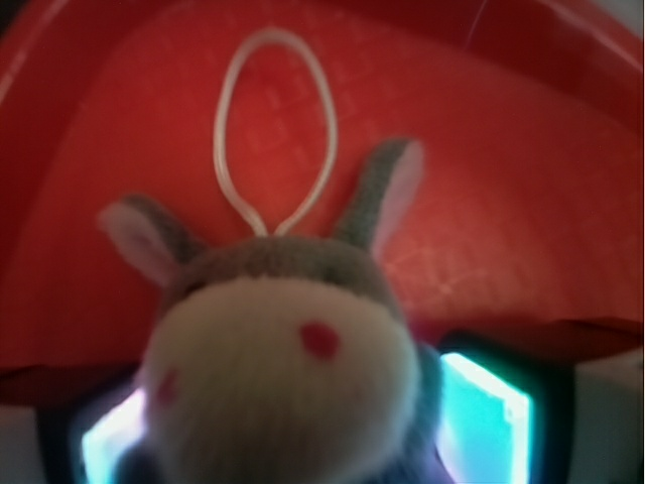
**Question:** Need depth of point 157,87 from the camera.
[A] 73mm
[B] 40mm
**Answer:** [A] 73mm

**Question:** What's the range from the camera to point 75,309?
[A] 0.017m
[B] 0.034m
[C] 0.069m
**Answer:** [C] 0.069m

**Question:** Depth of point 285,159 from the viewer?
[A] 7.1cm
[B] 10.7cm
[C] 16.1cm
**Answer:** [A] 7.1cm

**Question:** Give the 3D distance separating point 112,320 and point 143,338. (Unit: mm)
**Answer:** 8mm.

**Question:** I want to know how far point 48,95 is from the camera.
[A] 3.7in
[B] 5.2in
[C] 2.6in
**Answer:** [C] 2.6in

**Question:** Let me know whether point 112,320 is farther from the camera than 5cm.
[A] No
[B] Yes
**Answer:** [B] Yes

